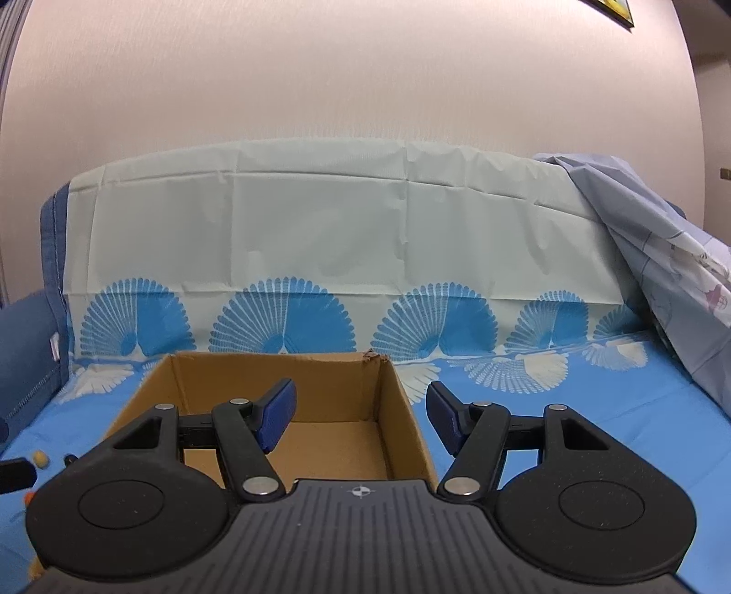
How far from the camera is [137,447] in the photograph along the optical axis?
6.9 cm

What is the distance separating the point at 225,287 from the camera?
57.9 centimetres

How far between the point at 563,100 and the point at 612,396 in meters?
0.850

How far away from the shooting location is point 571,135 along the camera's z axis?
2.604 ft

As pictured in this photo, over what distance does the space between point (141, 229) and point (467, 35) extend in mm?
932

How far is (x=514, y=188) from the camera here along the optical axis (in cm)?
65.9

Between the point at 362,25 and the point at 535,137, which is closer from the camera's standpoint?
the point at 362,25

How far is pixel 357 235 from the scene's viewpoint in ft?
2.022

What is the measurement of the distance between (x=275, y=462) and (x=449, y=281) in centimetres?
45.8

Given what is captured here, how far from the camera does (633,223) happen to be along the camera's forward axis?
0.623 meters

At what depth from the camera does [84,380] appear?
510 millimetres

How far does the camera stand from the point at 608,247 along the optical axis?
70.6 cm

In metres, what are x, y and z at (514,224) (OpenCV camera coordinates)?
(0.326, -0.177, 0.664)

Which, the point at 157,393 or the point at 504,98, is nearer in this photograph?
the point at 157,393

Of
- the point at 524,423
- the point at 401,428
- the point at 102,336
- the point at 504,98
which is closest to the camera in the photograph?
the point at 524,423

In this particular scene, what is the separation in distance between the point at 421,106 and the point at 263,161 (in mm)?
421

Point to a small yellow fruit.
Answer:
(41,458)

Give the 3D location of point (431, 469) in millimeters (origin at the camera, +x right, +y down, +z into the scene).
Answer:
(52, 121, 230)
